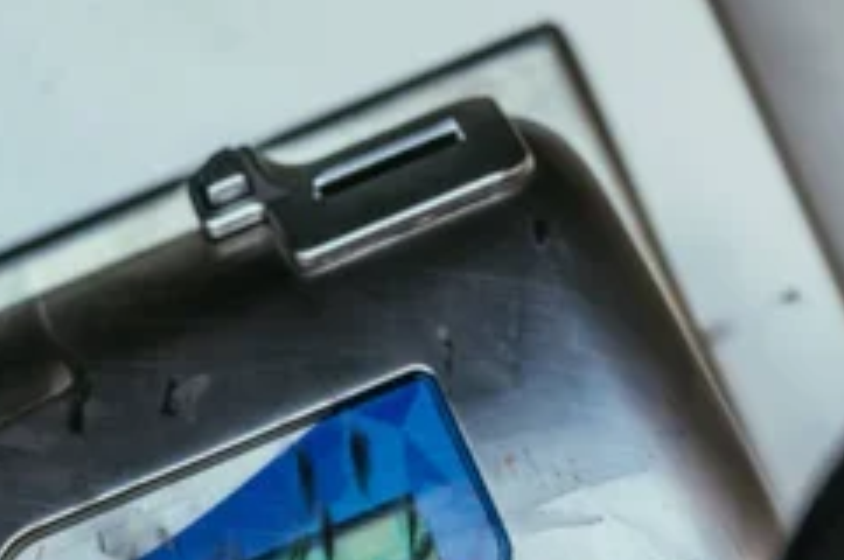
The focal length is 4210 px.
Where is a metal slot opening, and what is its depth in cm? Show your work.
Pixel: (386, 159)
Edges: (313, 190), (460, 127)
Apparent span = sqrt((460 - 313)^2 + (190 - 127)^2) = 160 px
Real span ≈ 4.6 cm
Distance from the camera = focal length * real span / apparent span = 4210 * 4.6 / 160 = 121.0 cm
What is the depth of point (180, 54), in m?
1.238
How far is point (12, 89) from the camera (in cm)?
123.9
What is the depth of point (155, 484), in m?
1.180
